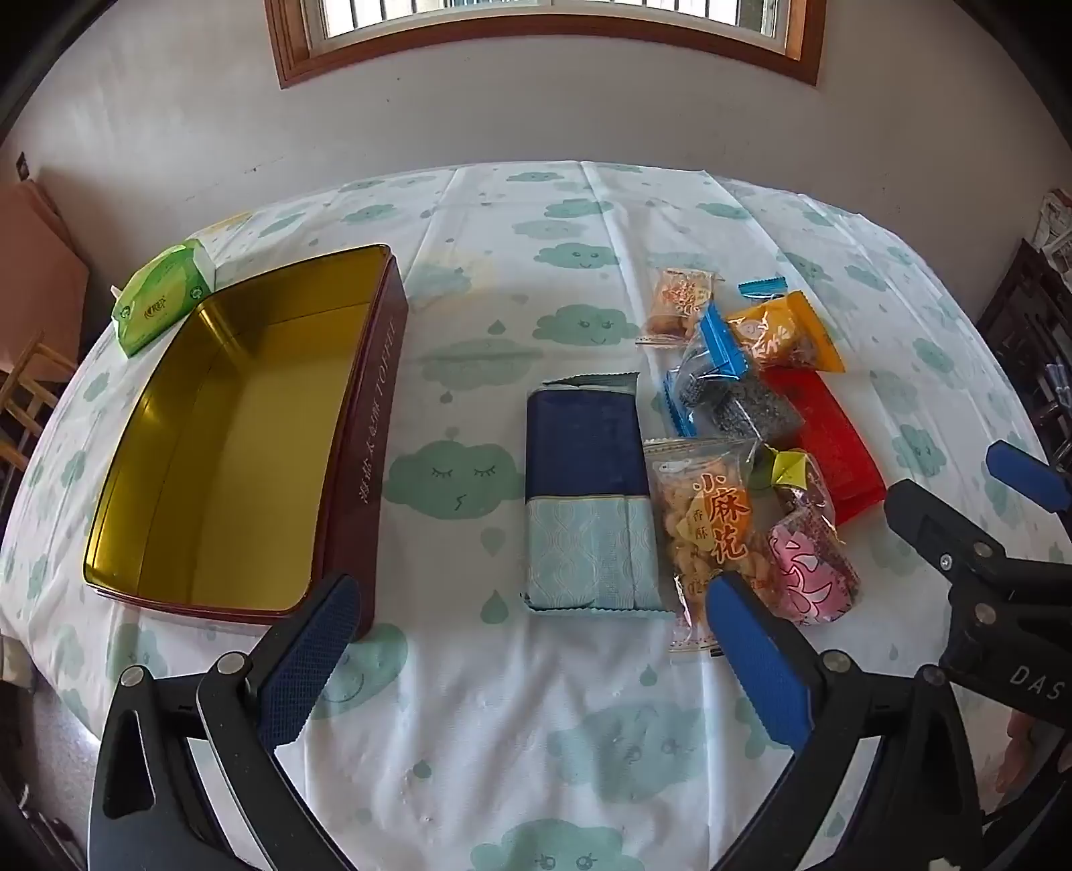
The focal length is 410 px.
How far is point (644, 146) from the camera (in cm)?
89.8
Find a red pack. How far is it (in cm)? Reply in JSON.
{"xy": [828, 437], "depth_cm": 19.0}
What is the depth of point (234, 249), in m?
0.391
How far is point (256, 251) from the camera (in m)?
0.371
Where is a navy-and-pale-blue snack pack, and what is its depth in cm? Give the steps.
Location: (589, 527)
Opposite edges: (526, 500), (649, 494)
Apparent size = sqrt((649 - 526)^2 + (500 - 494)^2) = 123 px
Physical size ≈ 5.3 cm
Distance from the camera = focal length * physical size / apparent size = 410 * 5.3 / 123 = 17.7 cm
